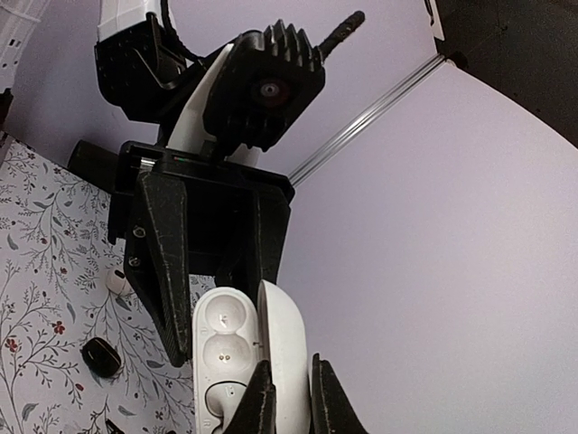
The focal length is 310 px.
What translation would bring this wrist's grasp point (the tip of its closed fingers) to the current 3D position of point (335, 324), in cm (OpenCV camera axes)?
(11.0, 21.4, 62.7)

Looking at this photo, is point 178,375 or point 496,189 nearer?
point 178,375

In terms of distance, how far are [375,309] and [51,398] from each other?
65.4cm

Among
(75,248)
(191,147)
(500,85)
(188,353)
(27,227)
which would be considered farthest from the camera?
(500,85)

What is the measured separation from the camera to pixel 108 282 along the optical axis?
423 mm

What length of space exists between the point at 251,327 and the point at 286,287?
74.1cm

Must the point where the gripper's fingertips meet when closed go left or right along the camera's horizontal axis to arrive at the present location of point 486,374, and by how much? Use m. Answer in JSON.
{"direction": "right", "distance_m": 0.414}

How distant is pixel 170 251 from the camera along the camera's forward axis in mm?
113

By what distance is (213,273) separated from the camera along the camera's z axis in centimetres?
17.8

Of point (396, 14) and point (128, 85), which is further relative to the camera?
point (396, 14)

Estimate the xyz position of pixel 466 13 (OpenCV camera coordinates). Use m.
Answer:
(1.727, -1.979, 2.221)

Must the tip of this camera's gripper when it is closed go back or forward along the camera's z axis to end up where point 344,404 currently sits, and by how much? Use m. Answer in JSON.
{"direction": "back", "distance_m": 0.027}

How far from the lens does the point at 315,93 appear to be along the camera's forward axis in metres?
0.112

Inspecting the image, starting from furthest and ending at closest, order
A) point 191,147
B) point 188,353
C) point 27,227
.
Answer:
1. point 27,227
2. point 191,147
3. point 188,353

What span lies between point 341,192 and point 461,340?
0.503 m

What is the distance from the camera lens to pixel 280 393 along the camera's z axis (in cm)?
7.5

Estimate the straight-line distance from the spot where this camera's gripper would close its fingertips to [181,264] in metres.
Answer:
0.058

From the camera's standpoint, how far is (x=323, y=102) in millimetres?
804

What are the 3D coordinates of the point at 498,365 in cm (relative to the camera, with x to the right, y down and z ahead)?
(44.0, 31.8, 49.6)

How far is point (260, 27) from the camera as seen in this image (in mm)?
577

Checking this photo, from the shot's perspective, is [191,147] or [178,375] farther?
[178,375]

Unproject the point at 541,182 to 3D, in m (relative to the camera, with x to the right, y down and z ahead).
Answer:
(0.614, -0.081, 0.576)

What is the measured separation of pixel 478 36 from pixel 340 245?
285.9 cm

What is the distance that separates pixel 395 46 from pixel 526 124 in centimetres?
43.1

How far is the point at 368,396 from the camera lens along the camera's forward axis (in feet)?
1.993

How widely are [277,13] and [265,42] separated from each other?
23.86 inches

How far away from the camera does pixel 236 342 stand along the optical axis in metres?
0.097
